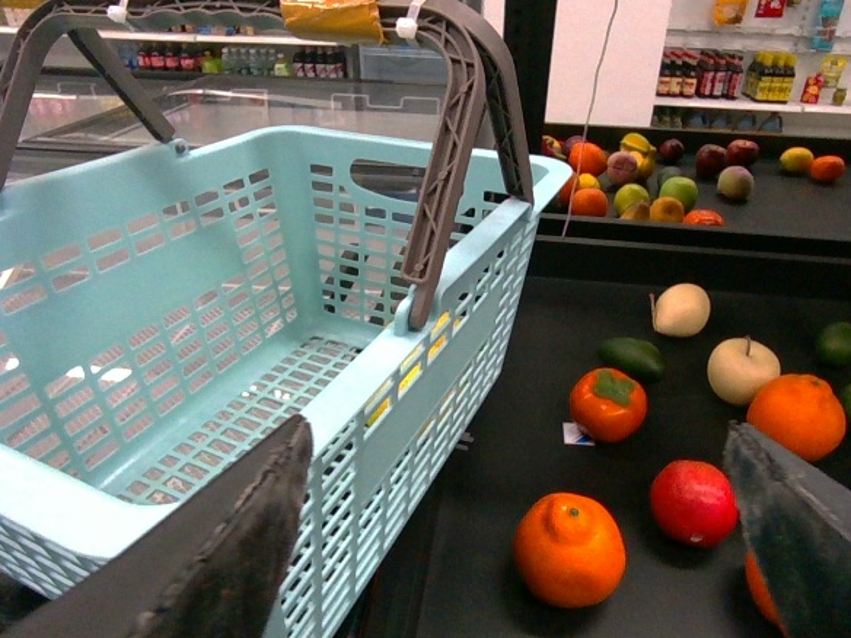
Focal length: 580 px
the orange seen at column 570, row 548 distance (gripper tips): 16.0 inches
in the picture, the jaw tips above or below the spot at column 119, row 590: above
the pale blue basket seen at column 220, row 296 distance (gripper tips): 16.8 inches
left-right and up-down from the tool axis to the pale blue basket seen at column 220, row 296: 8.2 inches to the left, 6.0 inches down
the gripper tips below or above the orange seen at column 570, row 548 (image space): above
